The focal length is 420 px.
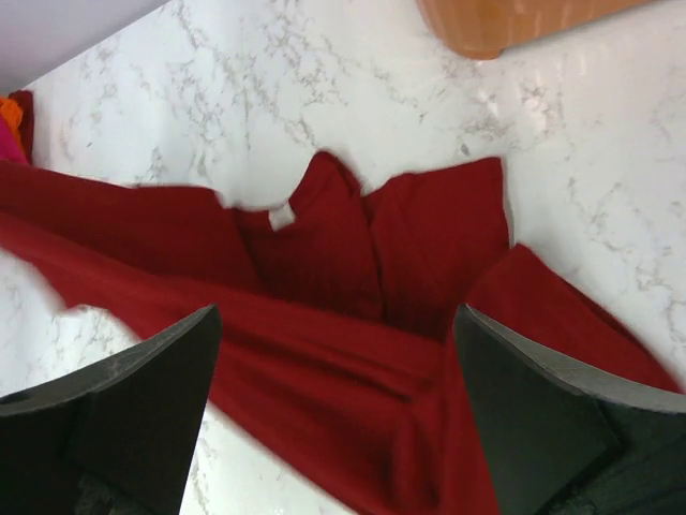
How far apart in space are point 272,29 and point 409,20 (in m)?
0.17

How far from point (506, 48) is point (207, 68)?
0.37m

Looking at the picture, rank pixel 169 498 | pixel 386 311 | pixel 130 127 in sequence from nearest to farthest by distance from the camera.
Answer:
pixel 169 498 → pixel 386 311 → pixel 130 127

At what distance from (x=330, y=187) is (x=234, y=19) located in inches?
11.21

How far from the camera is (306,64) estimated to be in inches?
18.43

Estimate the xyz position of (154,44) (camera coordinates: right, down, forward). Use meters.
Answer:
(-0.267, -0.306, 0.594)

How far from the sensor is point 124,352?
10.1 centimetres

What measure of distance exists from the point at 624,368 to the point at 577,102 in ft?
0.69

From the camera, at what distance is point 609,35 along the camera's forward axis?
33.6 centimetres

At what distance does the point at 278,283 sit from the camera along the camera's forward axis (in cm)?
43.2

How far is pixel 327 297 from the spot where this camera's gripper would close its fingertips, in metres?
0.25

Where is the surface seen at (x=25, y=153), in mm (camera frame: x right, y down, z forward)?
(-518, -171, 679)

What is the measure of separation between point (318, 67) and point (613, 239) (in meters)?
0.34

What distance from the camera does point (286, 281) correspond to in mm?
428

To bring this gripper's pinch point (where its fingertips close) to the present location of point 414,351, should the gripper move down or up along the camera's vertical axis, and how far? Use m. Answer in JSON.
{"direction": "down", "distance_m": 0.053}

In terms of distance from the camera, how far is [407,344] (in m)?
0.34

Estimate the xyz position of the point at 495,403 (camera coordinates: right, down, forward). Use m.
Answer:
(0.041, 0.038, 0.110)

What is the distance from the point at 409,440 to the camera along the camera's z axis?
325 mm

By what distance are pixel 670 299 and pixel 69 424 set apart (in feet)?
1.18

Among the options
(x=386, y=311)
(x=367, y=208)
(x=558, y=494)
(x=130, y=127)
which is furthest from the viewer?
(x=130, y=127)

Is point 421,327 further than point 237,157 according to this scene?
No

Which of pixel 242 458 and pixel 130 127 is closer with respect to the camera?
pixel 242 458

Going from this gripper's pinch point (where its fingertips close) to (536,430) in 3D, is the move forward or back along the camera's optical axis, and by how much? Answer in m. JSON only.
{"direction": "back", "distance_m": 0.061}

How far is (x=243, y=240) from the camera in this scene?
0.45 m

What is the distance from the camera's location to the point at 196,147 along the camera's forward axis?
0.53 m

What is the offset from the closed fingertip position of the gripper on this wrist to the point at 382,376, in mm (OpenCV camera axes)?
(35, 73, 185)

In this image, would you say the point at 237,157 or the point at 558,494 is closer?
the point at 558,494
